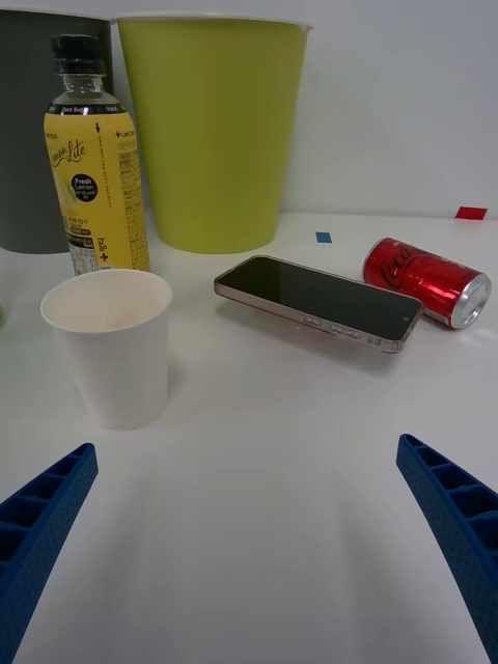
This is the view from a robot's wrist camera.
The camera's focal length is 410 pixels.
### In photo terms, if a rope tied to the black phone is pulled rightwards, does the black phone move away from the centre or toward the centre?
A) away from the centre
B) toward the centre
A

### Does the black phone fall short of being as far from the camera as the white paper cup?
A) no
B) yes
A

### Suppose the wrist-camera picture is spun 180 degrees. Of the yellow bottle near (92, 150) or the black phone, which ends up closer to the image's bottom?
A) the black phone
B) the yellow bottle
B

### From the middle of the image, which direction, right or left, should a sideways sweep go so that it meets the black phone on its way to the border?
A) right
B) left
A

